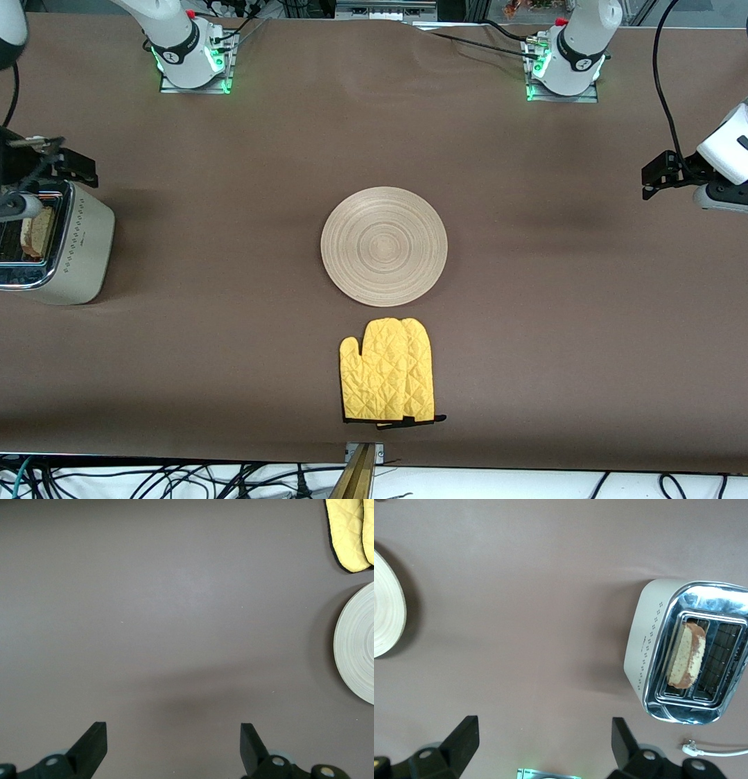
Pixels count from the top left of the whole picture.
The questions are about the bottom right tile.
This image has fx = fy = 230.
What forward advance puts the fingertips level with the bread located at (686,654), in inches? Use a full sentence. The forward distance from the fingertips along the approach axis to the bread located at (686,654) is 7.5 in.
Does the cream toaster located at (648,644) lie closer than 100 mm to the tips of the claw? no
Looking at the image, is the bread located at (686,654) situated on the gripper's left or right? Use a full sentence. To center on the bread located at (686,654), the arm must translate right.
